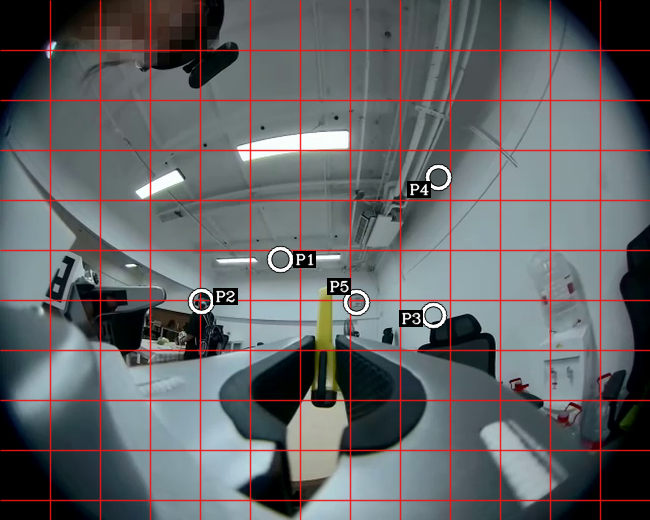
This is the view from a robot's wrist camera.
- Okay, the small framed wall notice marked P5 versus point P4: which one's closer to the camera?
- Point P4
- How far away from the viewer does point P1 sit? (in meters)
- ~4.82 metres
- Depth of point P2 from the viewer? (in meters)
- ~1.65 metres
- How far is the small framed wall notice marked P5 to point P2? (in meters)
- ~4.19 metres
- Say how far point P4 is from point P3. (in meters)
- ~2.07 metres
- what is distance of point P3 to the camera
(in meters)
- ~2.05 metres
